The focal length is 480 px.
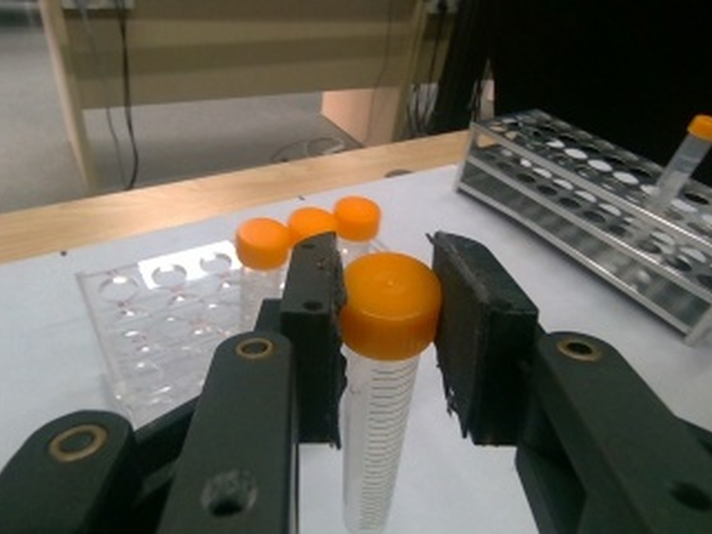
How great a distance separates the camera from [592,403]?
0.199 feet

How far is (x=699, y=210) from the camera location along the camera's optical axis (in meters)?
0.368

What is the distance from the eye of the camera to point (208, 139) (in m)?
2.050

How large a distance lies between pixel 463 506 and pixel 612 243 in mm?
244

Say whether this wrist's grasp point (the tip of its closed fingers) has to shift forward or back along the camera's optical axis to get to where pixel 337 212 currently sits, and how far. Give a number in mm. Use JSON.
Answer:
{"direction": "forward", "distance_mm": 96}

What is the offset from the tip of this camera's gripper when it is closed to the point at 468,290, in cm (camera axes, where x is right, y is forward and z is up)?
(1.4, -2.7, -0.2)

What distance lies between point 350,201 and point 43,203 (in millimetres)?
1651

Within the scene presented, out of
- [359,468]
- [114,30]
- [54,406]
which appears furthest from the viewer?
[114,30]

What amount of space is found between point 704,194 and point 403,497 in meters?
0.345

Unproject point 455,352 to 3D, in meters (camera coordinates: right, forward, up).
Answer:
(0.018, 0.091, -0.016)

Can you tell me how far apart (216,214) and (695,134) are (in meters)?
0.389

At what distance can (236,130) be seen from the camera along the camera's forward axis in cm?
217.1

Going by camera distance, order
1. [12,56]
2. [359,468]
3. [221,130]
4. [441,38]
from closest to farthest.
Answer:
[359,468], [441,38], [221,130], [12,56]

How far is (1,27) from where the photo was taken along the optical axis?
2865 millimetres

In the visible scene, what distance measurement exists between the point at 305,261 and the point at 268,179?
426mm

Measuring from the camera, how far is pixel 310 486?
0.235m

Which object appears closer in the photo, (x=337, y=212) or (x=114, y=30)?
(x=337, y=212)

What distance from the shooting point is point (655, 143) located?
1.085 m

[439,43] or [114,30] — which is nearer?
[114,30]

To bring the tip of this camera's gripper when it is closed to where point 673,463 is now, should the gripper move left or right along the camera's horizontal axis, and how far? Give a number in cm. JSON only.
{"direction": "right", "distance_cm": 2.8}

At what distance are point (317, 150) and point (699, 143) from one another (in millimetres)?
1848

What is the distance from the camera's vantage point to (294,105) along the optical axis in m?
2.491

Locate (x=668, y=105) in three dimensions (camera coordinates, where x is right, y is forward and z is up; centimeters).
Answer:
(66.0, 104.3, 34.1)

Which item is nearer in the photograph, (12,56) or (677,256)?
(677,256)

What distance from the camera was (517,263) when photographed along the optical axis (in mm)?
411

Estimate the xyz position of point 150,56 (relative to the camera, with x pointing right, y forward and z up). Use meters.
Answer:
(-0.577, 1.323, 0.589)

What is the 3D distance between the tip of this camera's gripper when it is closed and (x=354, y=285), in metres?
0.012
